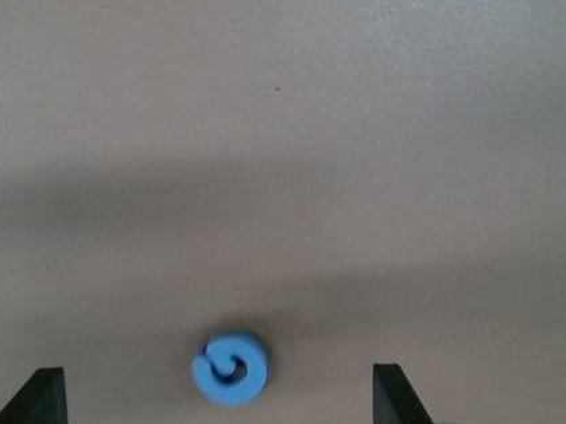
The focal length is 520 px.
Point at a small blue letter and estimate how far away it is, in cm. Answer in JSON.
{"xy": [229, 366], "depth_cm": 22.6}
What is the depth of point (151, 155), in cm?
22.0
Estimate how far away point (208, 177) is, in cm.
22.0
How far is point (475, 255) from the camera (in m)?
0.223
